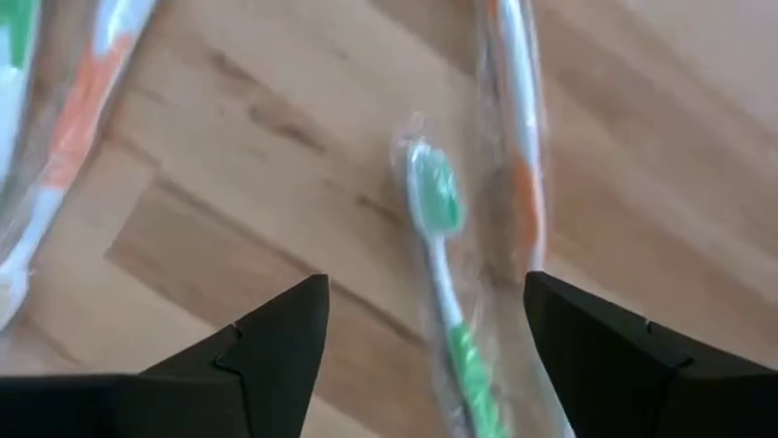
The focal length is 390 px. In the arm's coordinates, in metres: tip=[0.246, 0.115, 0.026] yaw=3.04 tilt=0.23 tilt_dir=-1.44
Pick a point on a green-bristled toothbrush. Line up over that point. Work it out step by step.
Green-bristled toothbrush: at (435, 206)
Where the gripper would land: (431, 256)
Gap right in the picture: about 0.001 m
Gap up in the picture: about 0.018 m
Picture right, in the arm's axes = (cos(yaw), sin(yaw)) = (cos(3.04), sin(3.04)) = (-0.995, 0.101)
Picture up, in the arm's axes = (-sin(yaw), cos(yaw)) = (-0.101, -0.995)
Move = gap right * picture right + gap up * picture up = 0.001 * (-0.995, 0.101) + 0.018 * (-0.101, -0.995) = (-0.003, -0.018) m
Goal = tip + move = (0.246, 0.115) + (-0.003, -0.018) = (0.243, 0.097) m
Distance to move = sqrt((-0.003)^2 + (-0.018)^2) = 0.018 m
Lined up already (within 0.02 m)? 0.018 < 0.02, so yes
